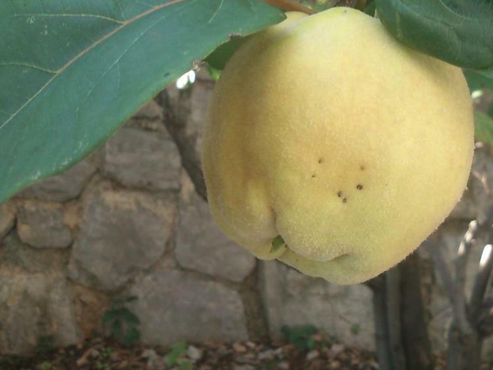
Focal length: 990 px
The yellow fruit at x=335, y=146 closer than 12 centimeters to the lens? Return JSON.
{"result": false}
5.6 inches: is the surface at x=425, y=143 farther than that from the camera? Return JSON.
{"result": true}
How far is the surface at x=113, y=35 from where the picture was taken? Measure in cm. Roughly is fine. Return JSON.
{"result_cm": 30}
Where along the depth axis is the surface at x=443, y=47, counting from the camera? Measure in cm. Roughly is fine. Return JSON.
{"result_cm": 30}
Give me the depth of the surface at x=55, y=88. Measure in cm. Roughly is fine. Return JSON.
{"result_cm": 29}
